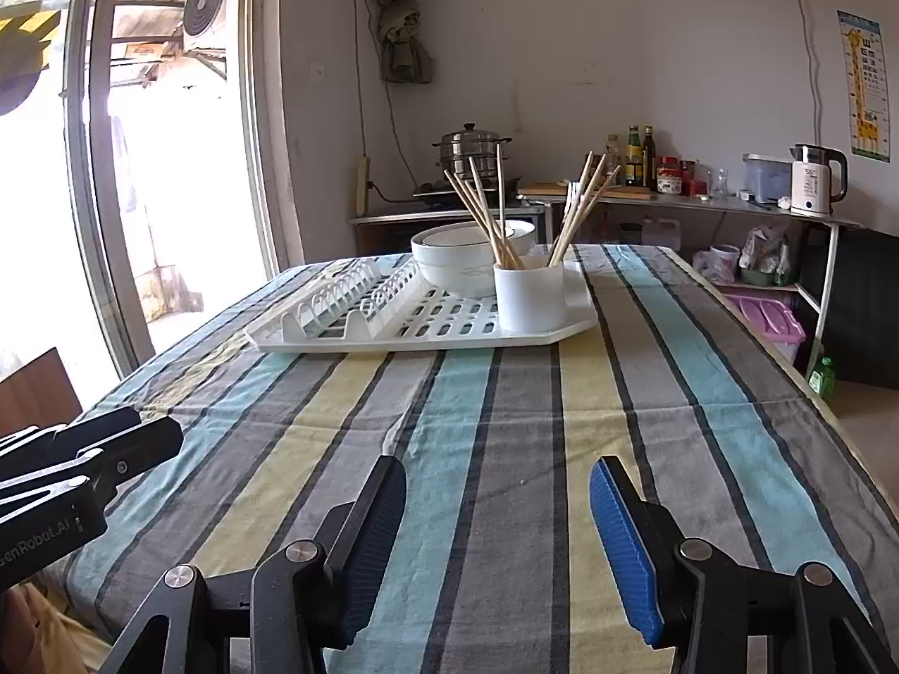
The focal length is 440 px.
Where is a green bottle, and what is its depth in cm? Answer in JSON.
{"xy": [823, 372], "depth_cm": 119.8}
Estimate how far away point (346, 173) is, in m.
1.441
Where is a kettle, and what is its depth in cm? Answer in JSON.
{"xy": [812, 179], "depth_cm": 100.5}
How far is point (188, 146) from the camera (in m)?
2.173
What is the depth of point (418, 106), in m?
1.699
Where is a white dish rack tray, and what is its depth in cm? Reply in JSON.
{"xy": [366, 325], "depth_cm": 41.5}
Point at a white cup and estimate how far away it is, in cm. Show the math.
Pixel: (530, 296)
Opposite edges: (497, 297), (564, 293)
Size in the image = √((564 - 497)² + (297 - 293)²) = 67 px
Actual size ≈ 6.2 cm
Depth = focal length · actual size / size in the image = 440 · 6.2 / 67 = 40.7 cm
